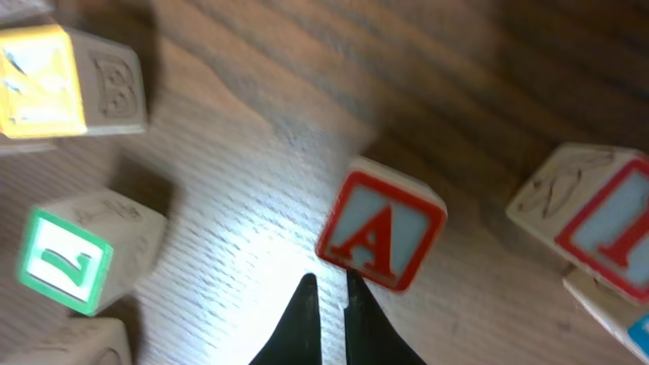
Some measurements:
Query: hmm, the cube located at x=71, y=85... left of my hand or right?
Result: Left.
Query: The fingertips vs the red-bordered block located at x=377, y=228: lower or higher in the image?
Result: The fingertips are lower in the image.
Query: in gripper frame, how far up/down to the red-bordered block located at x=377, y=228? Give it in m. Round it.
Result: Move the gripper 0.02 m up.
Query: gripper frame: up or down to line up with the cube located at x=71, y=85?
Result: Move up.
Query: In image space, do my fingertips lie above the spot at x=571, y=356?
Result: Yes.
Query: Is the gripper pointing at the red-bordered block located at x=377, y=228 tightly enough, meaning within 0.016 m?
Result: no
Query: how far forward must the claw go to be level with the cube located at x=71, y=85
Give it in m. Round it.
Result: About 0.03 m along the axis.
